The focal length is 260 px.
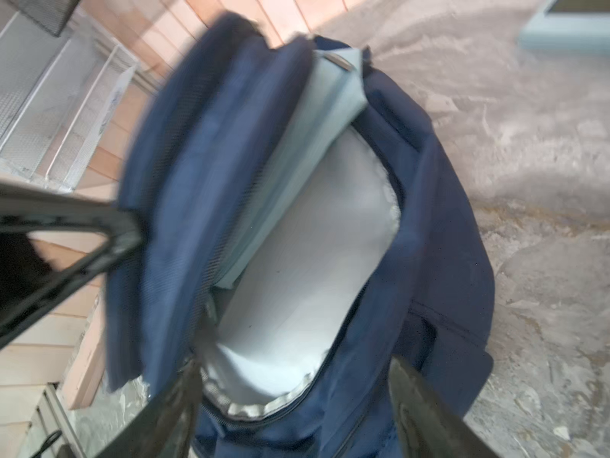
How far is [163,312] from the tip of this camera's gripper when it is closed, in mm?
74

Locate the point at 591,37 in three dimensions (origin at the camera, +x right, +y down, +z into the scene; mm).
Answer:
(211, -132, 197)

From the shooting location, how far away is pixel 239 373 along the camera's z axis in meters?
0.214

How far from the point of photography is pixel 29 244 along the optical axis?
0.122 m

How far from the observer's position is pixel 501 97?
0.749 ft

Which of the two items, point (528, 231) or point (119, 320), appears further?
point (528, 231)

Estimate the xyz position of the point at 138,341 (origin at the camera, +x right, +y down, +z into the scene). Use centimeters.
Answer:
(-9.6, 6.0, 14.4)

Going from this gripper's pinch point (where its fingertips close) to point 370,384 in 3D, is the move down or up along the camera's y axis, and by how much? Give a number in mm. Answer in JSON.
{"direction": "down", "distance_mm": 28}

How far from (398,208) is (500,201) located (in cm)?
9.6

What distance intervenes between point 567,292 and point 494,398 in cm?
7.6

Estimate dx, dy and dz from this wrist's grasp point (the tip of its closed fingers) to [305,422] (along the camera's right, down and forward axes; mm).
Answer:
(5, 67, 70)

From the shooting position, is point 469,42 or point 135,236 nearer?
point 135,236

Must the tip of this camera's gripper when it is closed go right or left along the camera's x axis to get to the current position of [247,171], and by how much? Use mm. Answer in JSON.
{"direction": "left", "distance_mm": 21}

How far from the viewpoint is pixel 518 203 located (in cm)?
19.6

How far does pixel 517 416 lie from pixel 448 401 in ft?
0.176

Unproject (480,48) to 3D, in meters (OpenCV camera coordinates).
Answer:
(0.171, -0.165, 0.255)

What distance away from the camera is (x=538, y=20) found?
0.718 feet

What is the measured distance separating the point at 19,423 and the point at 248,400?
2.324ft

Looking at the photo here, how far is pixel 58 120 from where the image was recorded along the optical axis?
49.4 centimetres

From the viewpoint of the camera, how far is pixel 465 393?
14.8 centimetres

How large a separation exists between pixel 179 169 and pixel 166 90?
0.109 feet

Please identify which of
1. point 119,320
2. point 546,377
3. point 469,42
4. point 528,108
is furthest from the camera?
point 469,42

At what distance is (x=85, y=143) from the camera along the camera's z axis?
52.9 centimetres

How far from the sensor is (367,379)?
13.8 centimetres

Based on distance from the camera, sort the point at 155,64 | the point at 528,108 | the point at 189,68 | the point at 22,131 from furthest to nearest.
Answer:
the point at 155,64 > the point at 22,131 > the point at 528,108 > the point at 189,68

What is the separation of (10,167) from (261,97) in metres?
0.617
